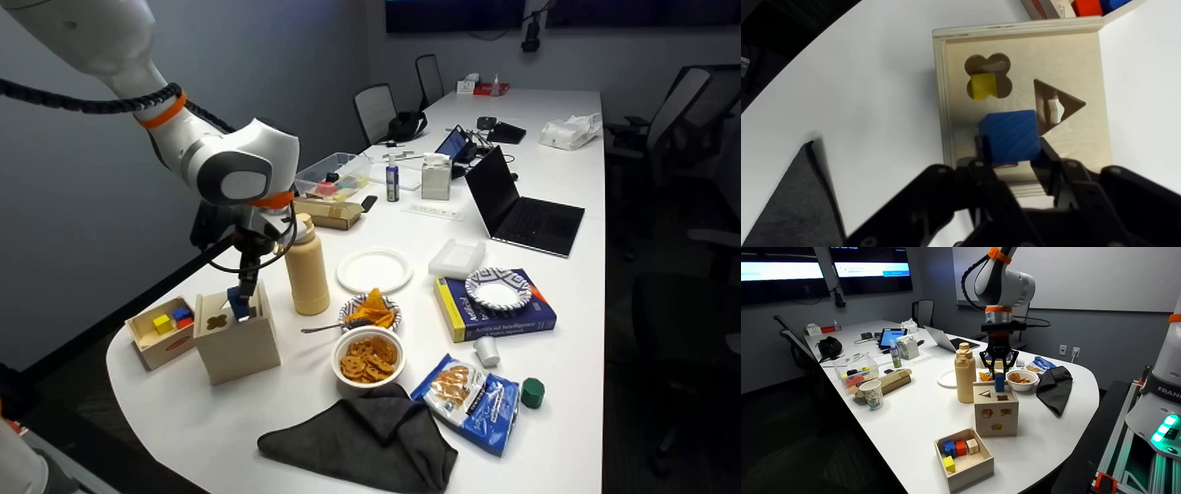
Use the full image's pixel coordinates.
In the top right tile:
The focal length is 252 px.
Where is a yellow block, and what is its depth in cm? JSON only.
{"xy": [983, 85], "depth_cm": 21.0}
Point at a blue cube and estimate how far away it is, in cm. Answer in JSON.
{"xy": [1014, 135], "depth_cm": 15.2}
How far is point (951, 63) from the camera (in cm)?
20.6
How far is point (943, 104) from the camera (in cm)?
20.2
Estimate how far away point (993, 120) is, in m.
0.15
